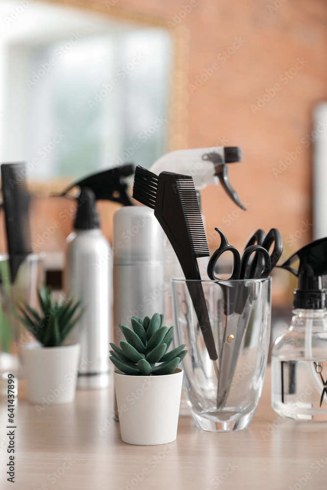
Input: What distance is the clear drinking glass at (x=232, y=349) from the camera at? A rough figure will do.
Output: 29 inches.
Input: Please tell me the depth of the black hair dye brush at (x=180, y=232) as seen from the camera. A rough figure will do.
Output: 29 inches.
Input: So how far away from us is the white ceramic pot at (x=148, y=407) in this picture? A rough figure will do.
Output: 28 inches.
Input: Assess if the spot at pixel (x=48, y=332) is at a larger distance from the camera than the spot at pixel (x=167, y=197). Write 1 for yes and 0 for no.
Output: 1
Input: I need the actual distance from the hairdressing scissors at (x=235, y=307) to the spot at pixel (x=48, y=332), not the on-screen one. A rough figure will do.
Output: 10 inches.
